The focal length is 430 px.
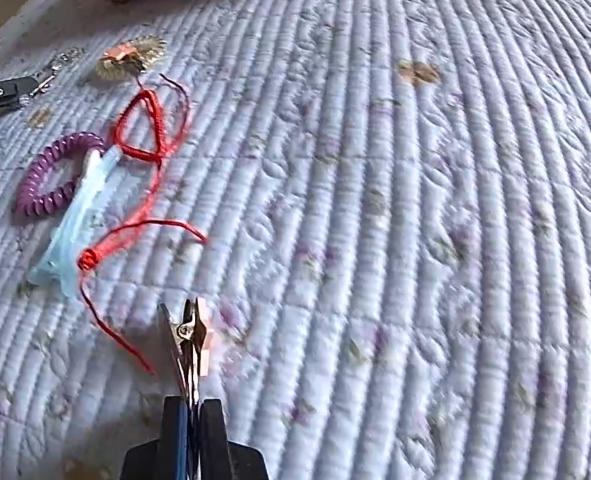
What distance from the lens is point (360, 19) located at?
231 millimetres

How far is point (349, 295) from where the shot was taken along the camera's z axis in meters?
0.13

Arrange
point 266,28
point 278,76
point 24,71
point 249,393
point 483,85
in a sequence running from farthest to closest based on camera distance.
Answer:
point 24,71, point 266,28, point 278,76, point 483,85, point 249,393

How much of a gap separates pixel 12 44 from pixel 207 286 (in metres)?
0.45

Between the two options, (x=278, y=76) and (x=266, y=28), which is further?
(x=266, y=28)

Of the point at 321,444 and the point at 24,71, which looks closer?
the point at 321,444

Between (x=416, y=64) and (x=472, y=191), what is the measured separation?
8.3cm

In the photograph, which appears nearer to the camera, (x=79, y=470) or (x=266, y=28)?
(x=79, y=470)

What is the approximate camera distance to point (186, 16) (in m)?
0.28

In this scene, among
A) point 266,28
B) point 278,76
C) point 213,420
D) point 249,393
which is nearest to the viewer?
point 213,420

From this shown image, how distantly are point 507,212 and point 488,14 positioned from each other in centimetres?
16.3

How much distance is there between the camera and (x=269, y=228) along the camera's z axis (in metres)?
0.15

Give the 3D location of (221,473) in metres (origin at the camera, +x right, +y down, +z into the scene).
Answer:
(-0.014, 0.049, 0.079)

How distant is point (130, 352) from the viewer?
13.4cm

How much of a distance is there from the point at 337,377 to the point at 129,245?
9.6 centimetres

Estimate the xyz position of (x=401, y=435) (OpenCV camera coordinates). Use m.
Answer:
(0.032, 0.053, 0.109)

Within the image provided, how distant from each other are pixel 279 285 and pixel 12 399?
0.11 metres

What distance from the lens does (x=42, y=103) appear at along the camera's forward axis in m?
0.26

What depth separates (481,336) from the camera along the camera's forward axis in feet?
0.39

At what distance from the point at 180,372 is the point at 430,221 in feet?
0.32

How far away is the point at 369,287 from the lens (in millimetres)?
134

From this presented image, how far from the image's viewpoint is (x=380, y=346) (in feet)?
0.41

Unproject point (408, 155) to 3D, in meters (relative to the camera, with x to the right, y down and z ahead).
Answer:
(0.045, -0.033, 0.162)
